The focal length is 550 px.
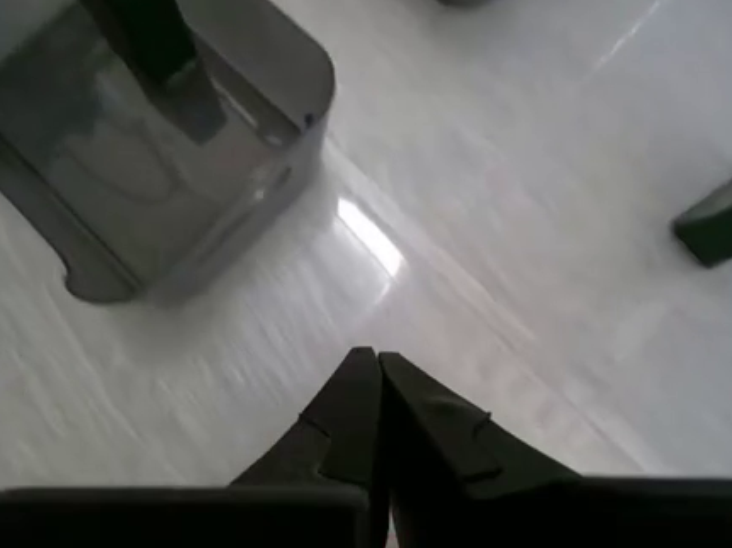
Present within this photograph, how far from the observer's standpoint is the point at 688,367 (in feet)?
0.94

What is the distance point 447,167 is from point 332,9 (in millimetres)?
115

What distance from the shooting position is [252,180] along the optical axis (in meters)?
0.29

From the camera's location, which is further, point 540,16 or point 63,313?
point 540,16

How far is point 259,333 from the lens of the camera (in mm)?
282

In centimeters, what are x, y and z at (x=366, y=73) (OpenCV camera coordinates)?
(-0.1, -11.2, 30.8)

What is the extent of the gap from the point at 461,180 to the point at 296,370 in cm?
13.4

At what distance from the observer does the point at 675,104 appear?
311 mm

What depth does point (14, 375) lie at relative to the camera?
0.896 feet

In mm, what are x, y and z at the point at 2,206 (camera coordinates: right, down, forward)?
(-202, -38, 288)

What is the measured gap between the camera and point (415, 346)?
28.4 centimetres

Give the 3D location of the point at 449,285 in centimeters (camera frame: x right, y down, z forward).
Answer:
(4.3, 0.6, 29.0)

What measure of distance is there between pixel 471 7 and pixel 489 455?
0.31 meters

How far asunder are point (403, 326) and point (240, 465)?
109 millimetres

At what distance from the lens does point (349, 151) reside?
11.83 inches

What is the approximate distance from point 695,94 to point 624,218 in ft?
0.27

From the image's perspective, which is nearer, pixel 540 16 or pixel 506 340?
pixel 506 340

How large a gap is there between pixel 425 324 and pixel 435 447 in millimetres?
220

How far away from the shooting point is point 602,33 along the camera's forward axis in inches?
12.48

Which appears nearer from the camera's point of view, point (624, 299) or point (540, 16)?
point (624, 299)

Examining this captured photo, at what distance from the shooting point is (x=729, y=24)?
320mm
